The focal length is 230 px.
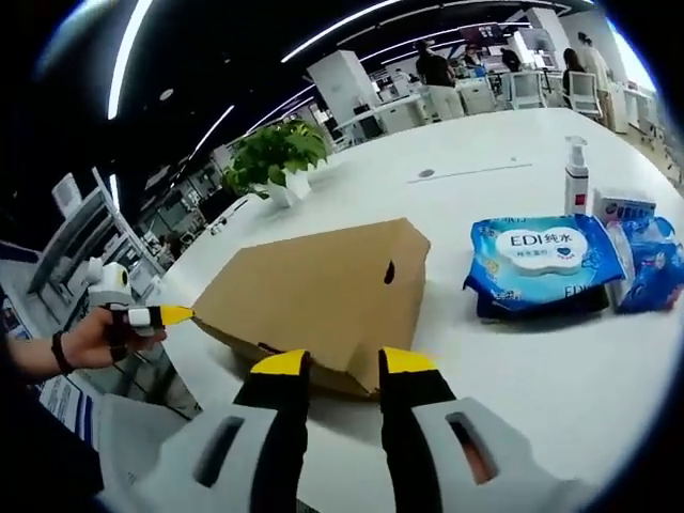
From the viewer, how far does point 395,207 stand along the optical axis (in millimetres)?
416

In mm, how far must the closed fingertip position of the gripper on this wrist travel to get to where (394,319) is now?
33

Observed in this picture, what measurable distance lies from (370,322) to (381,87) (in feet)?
20.21

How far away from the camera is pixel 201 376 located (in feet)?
0.97

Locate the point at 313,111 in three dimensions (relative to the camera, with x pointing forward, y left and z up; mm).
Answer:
(5089, 770, 3732)

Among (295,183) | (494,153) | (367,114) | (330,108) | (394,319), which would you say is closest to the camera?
(394,319)

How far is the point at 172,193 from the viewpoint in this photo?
4.59m

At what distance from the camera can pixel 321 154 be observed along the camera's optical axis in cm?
65.7

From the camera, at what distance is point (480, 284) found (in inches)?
6.52

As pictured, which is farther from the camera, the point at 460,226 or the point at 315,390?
the point at 460,226

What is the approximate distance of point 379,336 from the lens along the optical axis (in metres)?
0.13

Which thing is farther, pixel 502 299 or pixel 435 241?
pixel 435 241

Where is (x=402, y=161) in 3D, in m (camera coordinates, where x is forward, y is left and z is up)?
(0.596, -0.171, 0.262)

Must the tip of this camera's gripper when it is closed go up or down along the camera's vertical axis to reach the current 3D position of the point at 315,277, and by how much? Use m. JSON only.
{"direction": "up", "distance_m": 0.036}

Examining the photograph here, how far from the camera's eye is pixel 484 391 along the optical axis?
0.13 meters

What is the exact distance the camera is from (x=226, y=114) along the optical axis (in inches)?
172.05

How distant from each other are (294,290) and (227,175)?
0.63m

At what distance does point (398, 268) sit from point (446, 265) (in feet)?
0.41

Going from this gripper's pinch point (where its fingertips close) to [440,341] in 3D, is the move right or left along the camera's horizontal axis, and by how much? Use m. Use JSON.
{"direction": "right", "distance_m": 0.082}

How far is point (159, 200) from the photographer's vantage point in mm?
4345

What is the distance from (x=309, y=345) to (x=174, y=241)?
568.0cm

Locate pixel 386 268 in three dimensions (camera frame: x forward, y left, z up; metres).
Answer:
(0.155, -0.030, -0.011)

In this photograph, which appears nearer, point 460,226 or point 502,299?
point 502,299

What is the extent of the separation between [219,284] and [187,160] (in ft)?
21.55

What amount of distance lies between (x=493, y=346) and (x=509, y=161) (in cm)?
40.0

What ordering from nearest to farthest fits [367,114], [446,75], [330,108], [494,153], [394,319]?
[394,319] < [494,153] < [446,75] < [367,114] < [330,108]

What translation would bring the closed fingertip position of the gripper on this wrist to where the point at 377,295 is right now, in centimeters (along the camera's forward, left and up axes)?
(1.2, -1.1, 2.8)
